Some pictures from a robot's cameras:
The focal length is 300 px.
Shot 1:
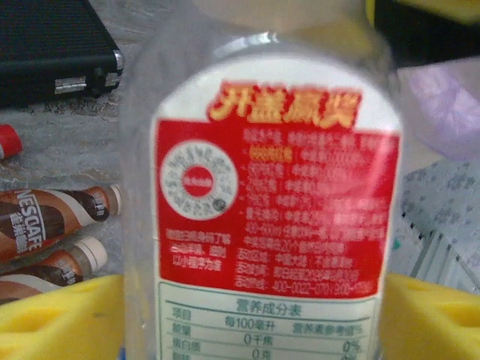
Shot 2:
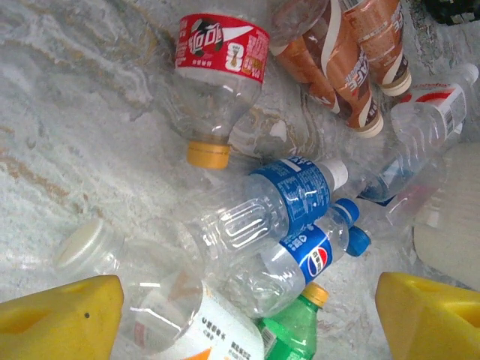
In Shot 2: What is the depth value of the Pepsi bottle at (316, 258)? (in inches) Maybe 10.4 in.
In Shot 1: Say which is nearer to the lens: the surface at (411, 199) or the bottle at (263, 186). The bottle at (263, 186) is closest.
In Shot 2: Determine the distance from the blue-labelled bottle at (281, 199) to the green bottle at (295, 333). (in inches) They're about 6.0 in apart.
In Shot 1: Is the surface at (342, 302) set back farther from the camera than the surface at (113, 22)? no
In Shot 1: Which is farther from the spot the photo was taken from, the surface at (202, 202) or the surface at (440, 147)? It's the surface at (440, 147).
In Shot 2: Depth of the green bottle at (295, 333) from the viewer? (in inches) The green bottle at (295, 333) sits about 11.4 in away.
